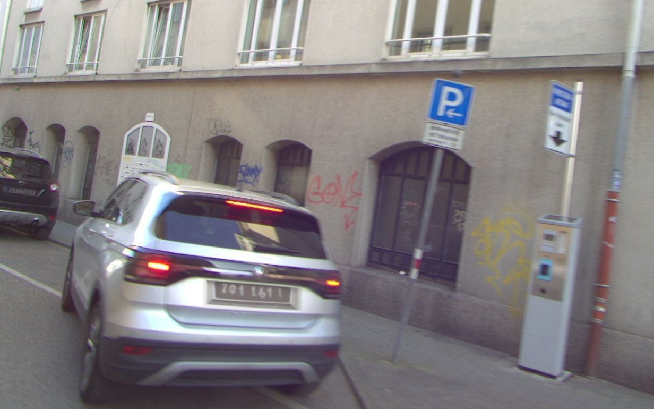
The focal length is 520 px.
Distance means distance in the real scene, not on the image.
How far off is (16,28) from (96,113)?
19.6 feet

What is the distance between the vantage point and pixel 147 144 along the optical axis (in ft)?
38.3

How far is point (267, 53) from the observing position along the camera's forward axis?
32.8 ft

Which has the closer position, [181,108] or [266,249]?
[266,249]

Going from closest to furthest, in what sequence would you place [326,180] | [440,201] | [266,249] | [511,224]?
[266,249] < [511,224] < [440,201] < [326,180]

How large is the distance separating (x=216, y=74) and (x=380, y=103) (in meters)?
3.83

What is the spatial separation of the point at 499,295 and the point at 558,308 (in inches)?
42.1

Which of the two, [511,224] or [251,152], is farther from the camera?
[251,152]

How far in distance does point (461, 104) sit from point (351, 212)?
3194 millimetres

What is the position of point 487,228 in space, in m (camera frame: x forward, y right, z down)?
(6.68, 2.08, 0.30)

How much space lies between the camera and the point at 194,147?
10630 millimetres

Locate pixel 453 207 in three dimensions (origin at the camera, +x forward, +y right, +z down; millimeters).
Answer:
(7351, 1797, 47)

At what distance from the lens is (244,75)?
31.8 feet

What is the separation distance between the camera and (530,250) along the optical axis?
6308mm

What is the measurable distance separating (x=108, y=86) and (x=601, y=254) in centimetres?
1144

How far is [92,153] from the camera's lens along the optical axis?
45.7 feet

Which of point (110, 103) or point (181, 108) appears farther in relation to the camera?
point (110, 103)

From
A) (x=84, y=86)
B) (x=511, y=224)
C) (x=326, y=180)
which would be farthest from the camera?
(x=84, y=86)

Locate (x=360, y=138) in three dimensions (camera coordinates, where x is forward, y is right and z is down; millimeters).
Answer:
(8061, 529, -985)

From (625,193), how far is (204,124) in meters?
7.62

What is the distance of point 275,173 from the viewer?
31.9 feet

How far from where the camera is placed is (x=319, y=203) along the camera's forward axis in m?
8.46

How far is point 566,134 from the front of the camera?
18.7ft
